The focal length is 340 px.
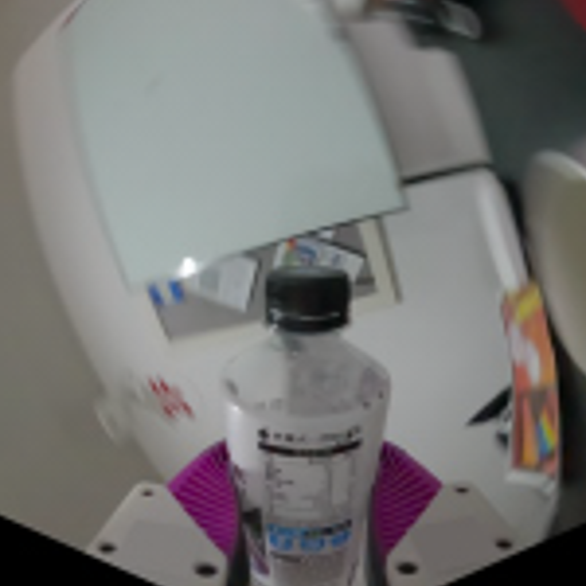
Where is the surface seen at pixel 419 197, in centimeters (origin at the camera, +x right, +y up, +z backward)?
(42.3, 32.4, -106.1)

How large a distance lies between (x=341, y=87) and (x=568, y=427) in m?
0.714

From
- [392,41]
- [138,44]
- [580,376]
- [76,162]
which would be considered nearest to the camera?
[580,376]

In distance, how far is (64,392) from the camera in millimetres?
1542

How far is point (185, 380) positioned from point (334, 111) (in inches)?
54.67

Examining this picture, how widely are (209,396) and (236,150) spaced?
1214mm

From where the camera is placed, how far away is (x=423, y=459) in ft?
4.694

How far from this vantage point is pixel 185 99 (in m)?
0.747

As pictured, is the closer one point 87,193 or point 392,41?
point 392,41

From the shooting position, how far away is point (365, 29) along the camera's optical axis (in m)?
0.877

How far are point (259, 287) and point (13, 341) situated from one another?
4.530 ft

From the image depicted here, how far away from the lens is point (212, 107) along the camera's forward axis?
73.3cm

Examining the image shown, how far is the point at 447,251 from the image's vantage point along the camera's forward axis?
1098mm

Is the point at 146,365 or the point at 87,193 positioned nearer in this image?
the point at 87,193

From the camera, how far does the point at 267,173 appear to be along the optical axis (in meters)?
0.757

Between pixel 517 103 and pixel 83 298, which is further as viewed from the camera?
pixel 83 298

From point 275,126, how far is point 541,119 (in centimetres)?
61.3

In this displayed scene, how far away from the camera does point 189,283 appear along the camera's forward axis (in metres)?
1.375

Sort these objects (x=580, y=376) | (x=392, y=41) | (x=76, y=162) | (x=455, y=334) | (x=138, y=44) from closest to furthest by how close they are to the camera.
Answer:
1. (x=580, y=376)
2. (x=138, y=44)
3. (x=392, y=41)
4. (x=455, y=334)
5. (x=76, y=162)

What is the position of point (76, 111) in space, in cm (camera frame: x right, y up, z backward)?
(-77.2, 65.1, -89.1)

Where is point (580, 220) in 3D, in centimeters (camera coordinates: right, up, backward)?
(11.9, 3.1, -10.1)

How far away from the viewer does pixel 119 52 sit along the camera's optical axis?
74.9 cm

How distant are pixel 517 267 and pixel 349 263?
2.869 feet
